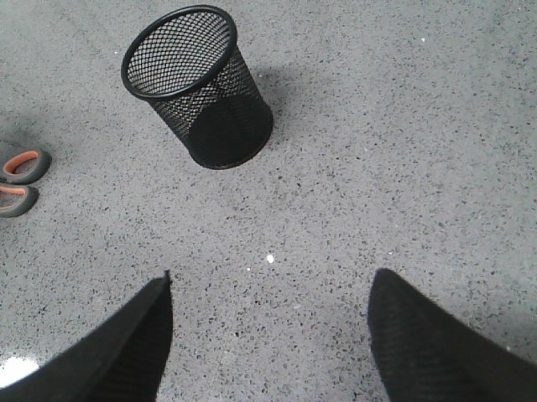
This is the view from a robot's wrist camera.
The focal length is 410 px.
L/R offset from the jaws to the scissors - left 25.7 cm
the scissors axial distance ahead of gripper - 30.0 cm
